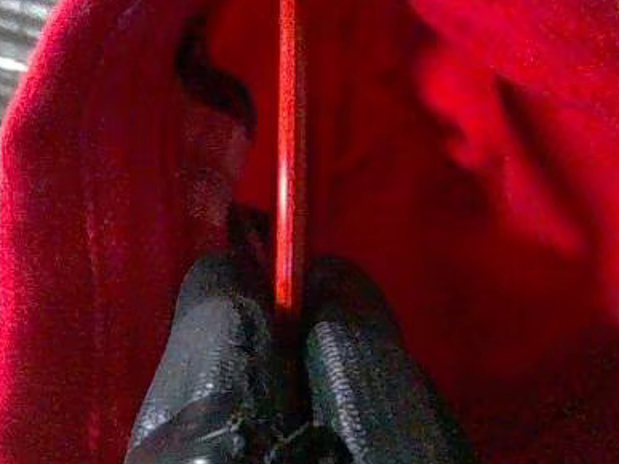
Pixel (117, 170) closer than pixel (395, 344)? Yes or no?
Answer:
No.
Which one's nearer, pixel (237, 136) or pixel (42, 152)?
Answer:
Pixel (42, 152).
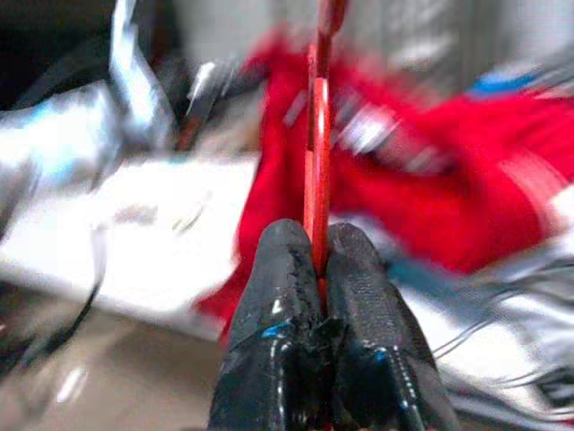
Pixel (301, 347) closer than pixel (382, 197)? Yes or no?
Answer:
Yes.
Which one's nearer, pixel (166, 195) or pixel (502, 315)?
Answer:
Pixel (502, 315).
